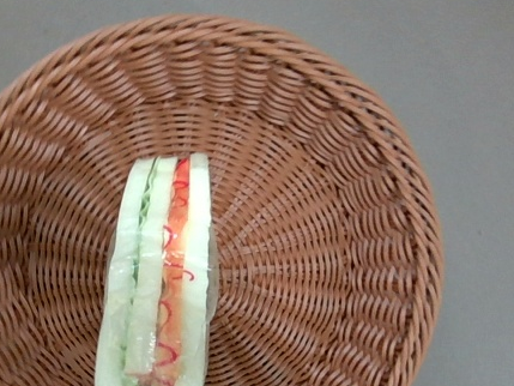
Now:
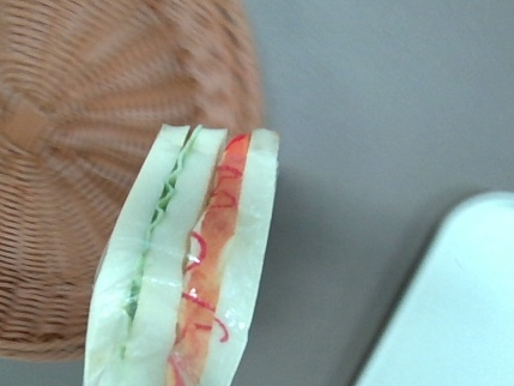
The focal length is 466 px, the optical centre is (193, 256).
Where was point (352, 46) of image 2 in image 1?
[473, 308]
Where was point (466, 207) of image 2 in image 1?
out of view
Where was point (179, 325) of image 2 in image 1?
moved
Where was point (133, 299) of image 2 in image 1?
moved
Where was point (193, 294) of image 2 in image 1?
moved
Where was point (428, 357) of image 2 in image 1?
out of view
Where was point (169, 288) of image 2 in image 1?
moved
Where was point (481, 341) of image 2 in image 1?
out of view
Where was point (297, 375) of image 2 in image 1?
out of view
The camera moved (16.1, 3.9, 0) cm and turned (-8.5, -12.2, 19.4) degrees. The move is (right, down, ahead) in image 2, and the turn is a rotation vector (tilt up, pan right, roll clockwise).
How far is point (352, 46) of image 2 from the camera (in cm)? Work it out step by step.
Same point in image 1: (473, 308)
Lens distortion: small
With the camera's turn undone = (473, 308) rotated by (8.5, 12.2, -19.4) degrees = (622, 110)
Parallax in x = 622 - 352 = 270 px
Pixels from centre = 622 - 193 = 429 px
Depth = (focal length * move right - pixels from centre * move ahead) / parallax = (466 * 16.1 - 429 * 0) / 270 = (7502.6 - 0) / 270 = 7502.6 / 270 = 27.8 cm
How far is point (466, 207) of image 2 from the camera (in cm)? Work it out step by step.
Same point in image 1: out of view, so can't triangulate
Estimated depth ≈ 28.9 cm
